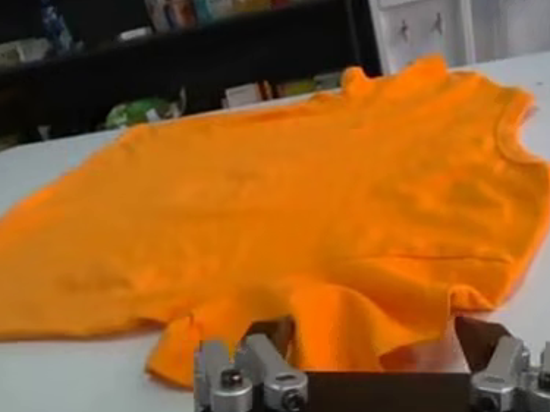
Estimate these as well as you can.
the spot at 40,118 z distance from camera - 8.1 feet
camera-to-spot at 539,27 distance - 5.4 feet
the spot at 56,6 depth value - 7.2 feet
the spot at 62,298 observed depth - 1.2 feet
